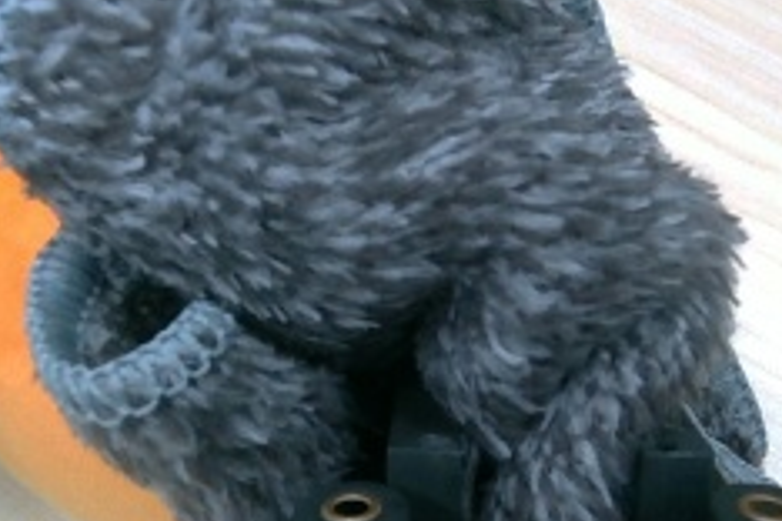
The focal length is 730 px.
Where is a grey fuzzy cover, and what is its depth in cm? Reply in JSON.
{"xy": [322, 131], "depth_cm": 7.1}
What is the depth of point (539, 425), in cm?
7.8
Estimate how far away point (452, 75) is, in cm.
7.4
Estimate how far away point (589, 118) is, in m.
0.077
